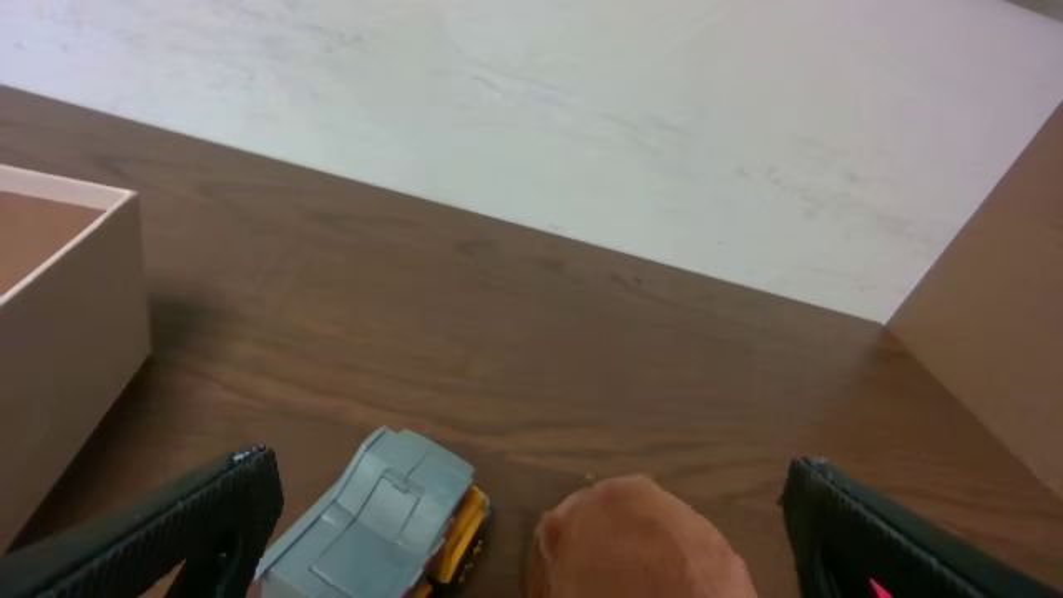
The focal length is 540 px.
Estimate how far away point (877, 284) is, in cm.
65.3
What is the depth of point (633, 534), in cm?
21.0
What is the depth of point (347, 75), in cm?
52.9
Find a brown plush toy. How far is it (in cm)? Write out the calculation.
Position in the image: (625, 542)
Edge pixels: (535, 537), (723, 537)
Span in the image = 723 - 535 = 188 px
Physical span: about 7.8 cm
Depth = focal length * physical span / span in the image = 540 * 7.8 / 188 = 22.4 cm
